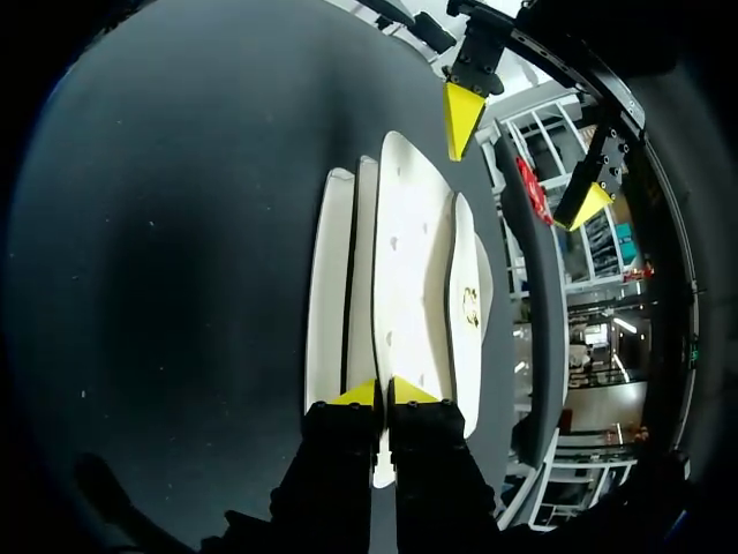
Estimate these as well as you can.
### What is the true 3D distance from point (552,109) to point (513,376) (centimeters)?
379.5

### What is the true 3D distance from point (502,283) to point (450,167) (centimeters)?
21.3

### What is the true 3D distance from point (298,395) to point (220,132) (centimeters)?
17.7

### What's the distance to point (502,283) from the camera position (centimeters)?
39.2

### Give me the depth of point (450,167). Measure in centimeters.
32.5

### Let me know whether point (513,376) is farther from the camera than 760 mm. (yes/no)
no

